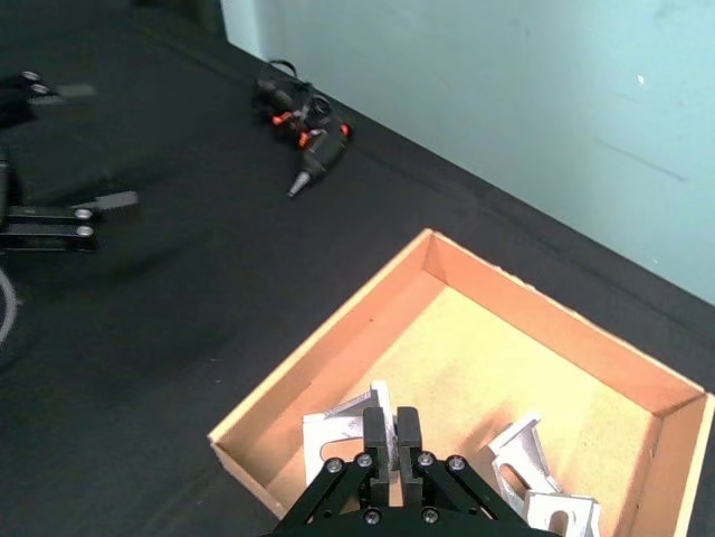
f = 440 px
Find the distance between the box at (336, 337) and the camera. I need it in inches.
10.7 inches.
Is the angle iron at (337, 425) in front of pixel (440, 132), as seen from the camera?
yes
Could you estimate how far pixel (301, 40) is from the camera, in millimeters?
About 872 millimeters from the camera.
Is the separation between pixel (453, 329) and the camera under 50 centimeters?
yes
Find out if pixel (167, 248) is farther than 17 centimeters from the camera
yes
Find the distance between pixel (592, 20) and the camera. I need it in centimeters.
52.7 centimeters.
